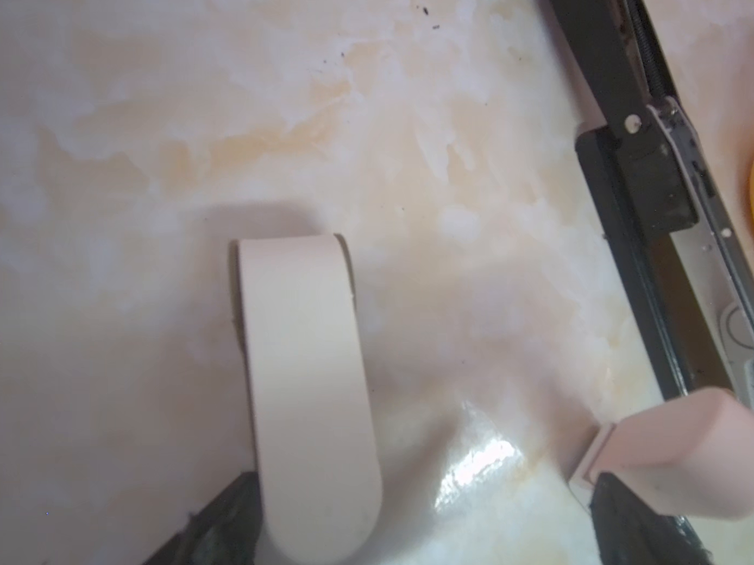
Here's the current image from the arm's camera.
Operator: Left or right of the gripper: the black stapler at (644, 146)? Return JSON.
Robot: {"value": "right"}
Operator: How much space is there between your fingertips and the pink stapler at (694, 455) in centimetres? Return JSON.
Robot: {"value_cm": 6.3}
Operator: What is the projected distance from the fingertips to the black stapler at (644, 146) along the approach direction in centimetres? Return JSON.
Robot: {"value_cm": 8.1}
